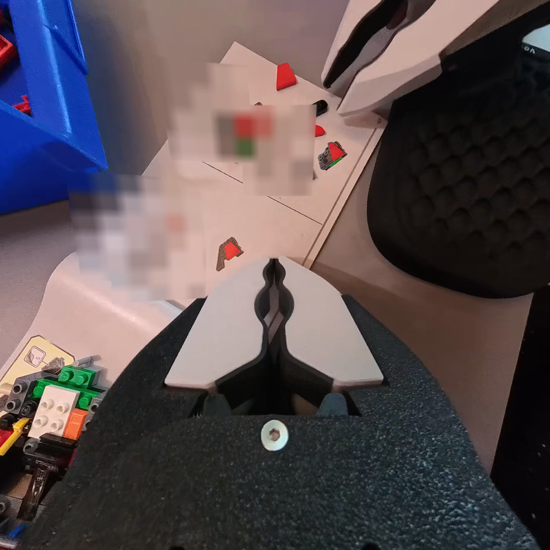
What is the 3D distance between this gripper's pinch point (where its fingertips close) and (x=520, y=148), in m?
0.171

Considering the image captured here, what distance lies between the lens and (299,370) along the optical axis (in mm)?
69

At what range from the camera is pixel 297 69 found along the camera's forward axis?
17.0cm

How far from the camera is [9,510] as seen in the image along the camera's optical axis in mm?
114

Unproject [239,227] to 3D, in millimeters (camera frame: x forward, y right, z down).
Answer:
(151, -24, -31)

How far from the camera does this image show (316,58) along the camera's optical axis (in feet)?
0.565

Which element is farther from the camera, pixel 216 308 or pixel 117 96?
pixel 117 96

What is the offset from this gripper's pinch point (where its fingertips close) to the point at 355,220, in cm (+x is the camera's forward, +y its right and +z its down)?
(1.1, 5.5, -2.8)

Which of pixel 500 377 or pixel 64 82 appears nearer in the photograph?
pixel 64 82

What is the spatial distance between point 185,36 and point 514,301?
0.973 feet

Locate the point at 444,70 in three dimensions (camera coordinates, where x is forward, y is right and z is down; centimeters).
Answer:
(11.7, 8.6, -10.3)

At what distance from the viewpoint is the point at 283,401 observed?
136 mm

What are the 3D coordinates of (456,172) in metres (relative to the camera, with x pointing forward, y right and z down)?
(0.143, 0.112, -0.064)

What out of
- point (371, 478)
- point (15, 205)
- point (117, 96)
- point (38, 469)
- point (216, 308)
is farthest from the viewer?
point (117, 96)

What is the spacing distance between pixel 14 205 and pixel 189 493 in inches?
7.50

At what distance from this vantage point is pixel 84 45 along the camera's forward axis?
0.167m

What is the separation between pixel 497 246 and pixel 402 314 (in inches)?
2.63

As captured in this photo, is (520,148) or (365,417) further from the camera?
(520,148)

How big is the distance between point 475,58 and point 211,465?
7.48 inches

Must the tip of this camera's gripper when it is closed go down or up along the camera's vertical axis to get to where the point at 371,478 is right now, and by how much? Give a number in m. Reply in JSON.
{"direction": "down", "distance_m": 0.047}

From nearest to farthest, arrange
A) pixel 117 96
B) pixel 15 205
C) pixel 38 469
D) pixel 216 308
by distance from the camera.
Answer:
pixel 216 308, pixel 38 469, pixel 15 205, pixel 117 96

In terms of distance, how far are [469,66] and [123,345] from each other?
0.282 meters

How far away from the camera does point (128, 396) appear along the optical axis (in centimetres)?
6.2

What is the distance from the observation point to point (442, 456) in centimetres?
4.9

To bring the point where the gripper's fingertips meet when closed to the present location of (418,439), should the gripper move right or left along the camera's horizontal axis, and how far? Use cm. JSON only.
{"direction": "right", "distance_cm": 3.2}

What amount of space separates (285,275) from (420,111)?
5.68 inches

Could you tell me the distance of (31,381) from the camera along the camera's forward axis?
11.8cm
